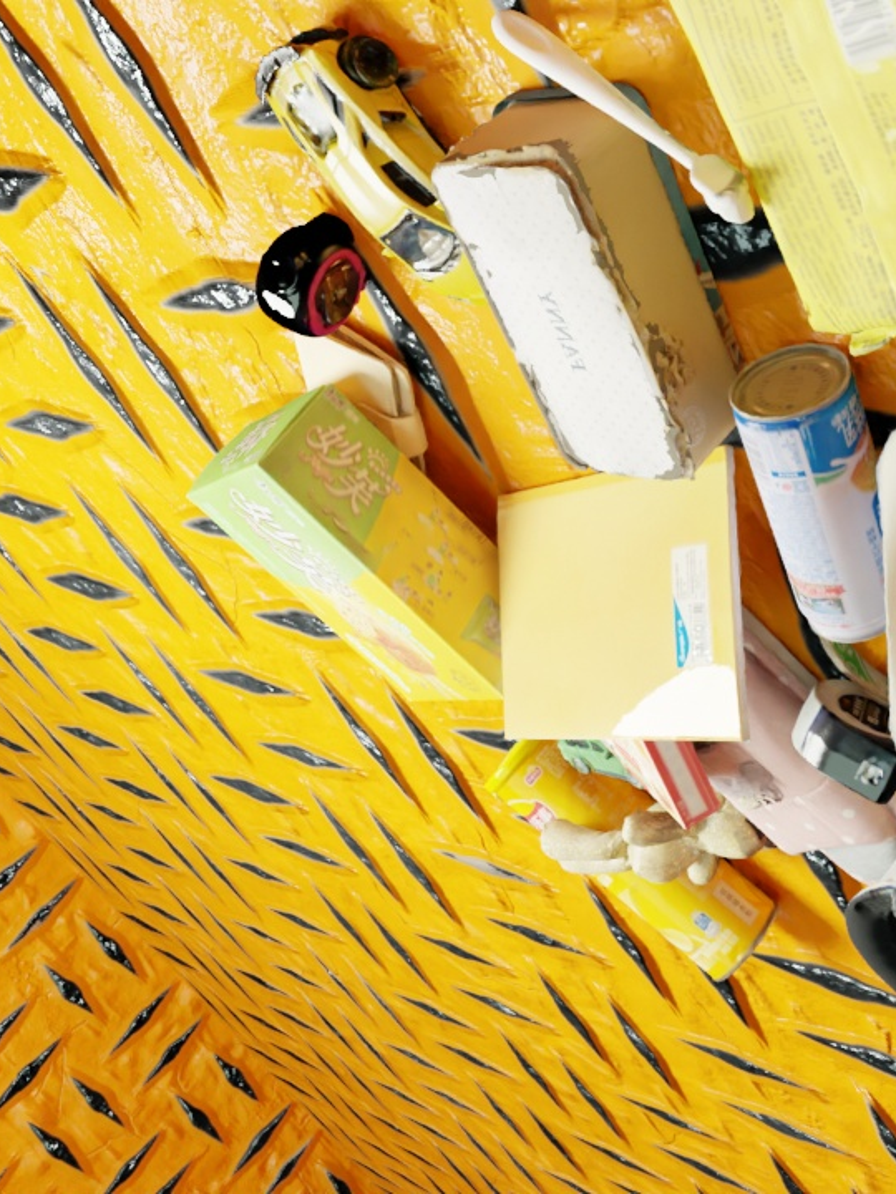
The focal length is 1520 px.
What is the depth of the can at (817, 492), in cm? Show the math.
Edges: (779, 350), (868, 641)
True size: about 13.6 cm
Size in the image = sqrt((868 - 779)^2 + (641 - 350)^2) = 304 px
Distance = focal length * true size / size in the image = 1520 * 13.6 / 304 = 68.0 cm
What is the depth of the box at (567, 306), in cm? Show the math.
Edges: (514, 98), (693, 475)
True size: about 18.3 cm
Size in the image = sqrt((693 - 514)^2 + (475 - 98)^2) = 417 px
Distance = focal length * true size / size in the image = 1520 * 18.3 / 417 = 66.7 cm
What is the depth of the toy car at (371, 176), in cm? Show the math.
Edges: (276, 48), (480, 297)
True size: about 15.1 cm
Size in the image = sqrt((480 - 276)^2 + (297 - 48)^2) = 322 px
Distance = focal length * true size / size in the image = 1520 * 15.1 / 322 = 71.3 cm
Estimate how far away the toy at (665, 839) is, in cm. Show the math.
Edges: (543, 851), (764, 842)
True size: about 14.2 cm
Size in the image = sqrt((764 - 543)^2 + (851 - 842)^2) = 221 px
Distance = focal length * true size / size in the image = 1520 * 14.2 / 221 = 97.7 cm
